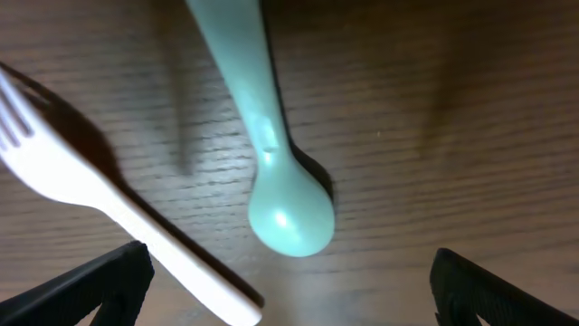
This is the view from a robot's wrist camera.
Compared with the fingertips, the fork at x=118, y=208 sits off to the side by 2.6 in to the left.
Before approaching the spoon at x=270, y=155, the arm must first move 0.2 in to the left and 1.2 in up.
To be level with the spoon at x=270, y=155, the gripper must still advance 0.9 in.
